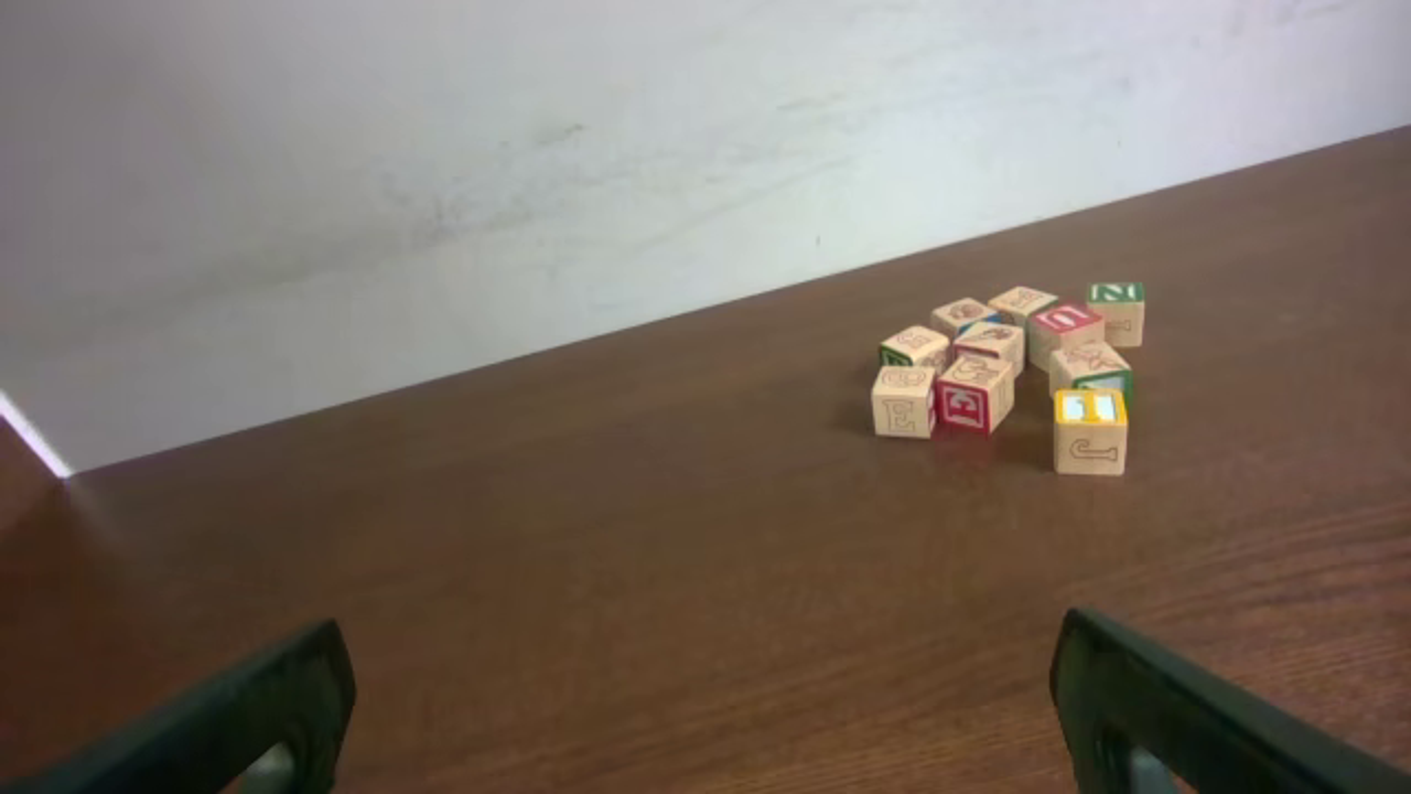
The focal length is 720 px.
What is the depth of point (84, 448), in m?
0.627
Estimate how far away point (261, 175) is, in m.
0.537
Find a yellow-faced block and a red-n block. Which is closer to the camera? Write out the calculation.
Yellow-faced block: at (1090, 431), depth: about 33.6 cm
Red-n block: at (1068, 327), depth: about 40.8 cm
Comparison: 33.6 < 40.8
Closer to the camera: yellow-faced block
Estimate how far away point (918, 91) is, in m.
0.559
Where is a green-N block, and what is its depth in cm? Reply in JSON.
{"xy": [1118, 309], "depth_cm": 42.2}
